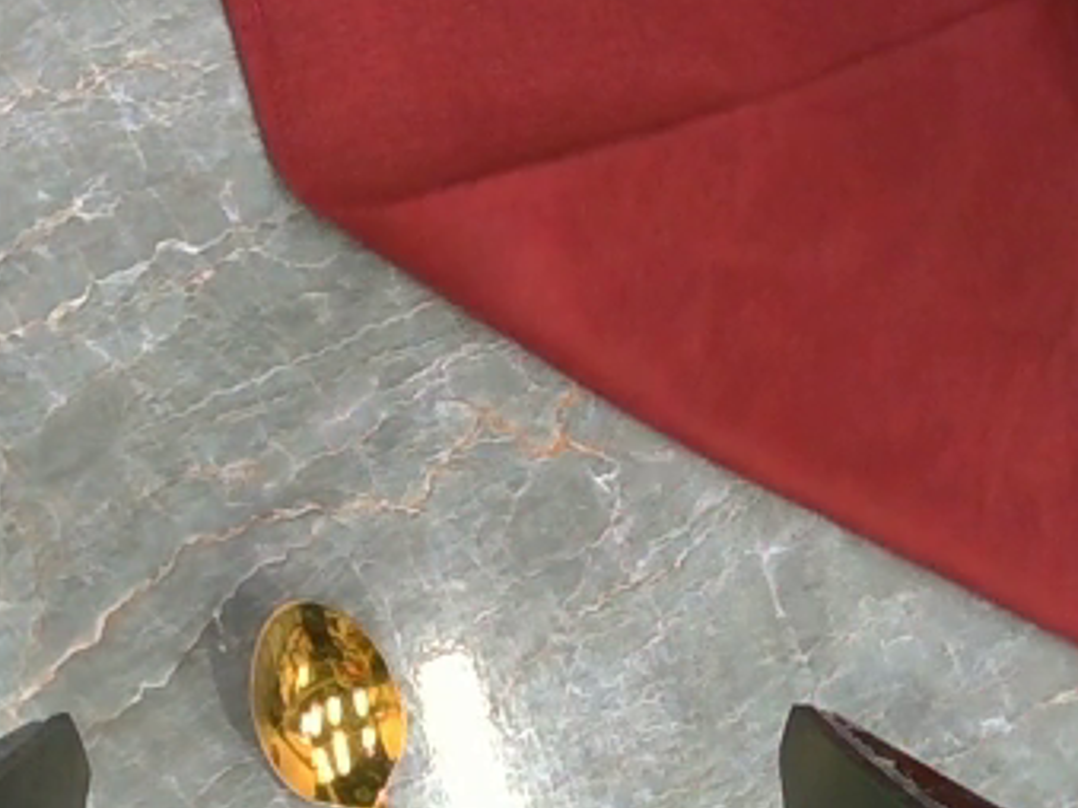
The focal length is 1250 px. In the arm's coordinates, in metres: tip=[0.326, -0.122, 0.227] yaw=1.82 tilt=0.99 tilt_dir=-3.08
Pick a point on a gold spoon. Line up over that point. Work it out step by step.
Gold spoon: at (322, 688)
Where the gripper would land: (233, 716)
Gap right in the image ≈ 0.019 m
Gap up in the image ≈ 0.007 m
Image right, in the arm's axes = (cos(yaw), sin(yaw)) = (cos(1.82), sin(1.82)) = (-0.247, 0.969)
Image up, in the arm's axes = (-sin(yaw), cos(yaw)) = (-0.969, -0.247)
Move = gap right × image right + gap up × image up = 0.019 × (-0.247, 0.969) + 0.007 × (-0.969, -0.247) = (-0.011, 0.017) m
Target = tip + move = (0.326, -0.122) + (-0.011, 0.017) = (0.315, -0.105) m
Distance to move = √((-0.011)² + 0.017²) = 0.02025 m
Lined up to begin with (within 0.02 m)? 0.02025 ≥ 0.02, so no
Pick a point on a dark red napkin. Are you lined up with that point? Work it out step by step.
Dark red napkin: at (761, 122)
Where the gripper would land: (233, 716)
Gap right in the image ≈ 0.169 m
Gap up in the image ≈ 0.193 m
Image right, in the arm's axes = (cos(yaw), sin(yaw)) = (cos(1.82), sin(1.82)) = (-0.247, 0.969)
Image up, in the arm's axes = (-sin(yaw), cos(yaw)) = (-0.969, -0.247)
Move = gap right × image right + gap up × image up = 0.169 × (-0.247, 0.969) + 0.193 × (-0.969, -0.247) = (-0.229, 0.116) m
Target = tip + move = (0.326, -0.122) + (-0.229, 0.116) = (0.097, -0.006) m
Distance to move = √((-0.229)² + 0.116²) = 0.257 m
Lined up (within 0.02 m)? 0.257 ≥ 0.02, so no
